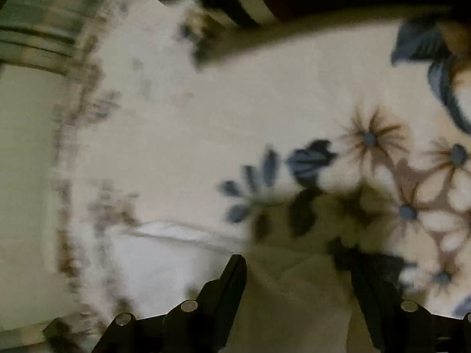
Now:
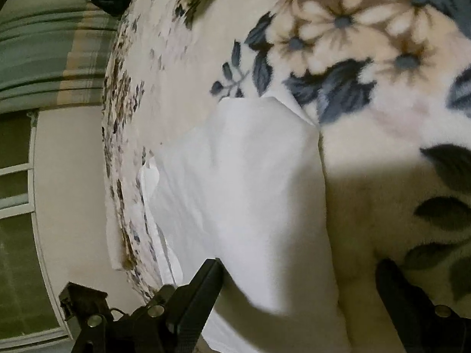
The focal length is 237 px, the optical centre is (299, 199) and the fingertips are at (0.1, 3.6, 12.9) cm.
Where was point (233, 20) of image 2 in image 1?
[270, 108]
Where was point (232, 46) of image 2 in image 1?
[263, 149]
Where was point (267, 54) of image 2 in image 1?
[314, 198]
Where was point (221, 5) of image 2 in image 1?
[255, 68]
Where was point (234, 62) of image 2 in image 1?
[265, 177]
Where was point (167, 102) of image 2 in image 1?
[148, 148]
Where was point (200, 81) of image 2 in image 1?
[202, 160]
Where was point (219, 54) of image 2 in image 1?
[238, 143]
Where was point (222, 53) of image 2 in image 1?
[244, 146]
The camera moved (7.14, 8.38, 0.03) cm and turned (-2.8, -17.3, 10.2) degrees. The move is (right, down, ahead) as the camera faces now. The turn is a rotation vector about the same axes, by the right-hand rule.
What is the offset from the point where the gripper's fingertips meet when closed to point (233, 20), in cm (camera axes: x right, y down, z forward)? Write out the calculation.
Match in image 1: (270, 108)
Lens distortion: too large to triangulate
Estimated depth ≈ 15.5 cm
Right of the camera ≈ -5.7 cm
Down from the camera ≈ -15.5 cm
Offset = (right, down, depth) - fingertips = (-5.7, -15.5, 15.5) - (0.1, 3.6, 12.9) = (-5.8, -19.1, 2.6) cm
Between the fingers? no
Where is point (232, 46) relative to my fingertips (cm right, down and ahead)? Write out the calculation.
Match in image 1: (263, 149)
Lens distortion: too large to triangulate
Estimated depth ≈ 15.8 cm
Right of the camera ≈ -5.4 cm
Down from the camera ≈ -12.5 cm
Offset = (right, down, depth) - fingertips = (-5.4, -12.5, 15.8) - (0.1, 3.6, 12.9) = (-5.5, -16.1, 2.9) cm
Between the fingers? no
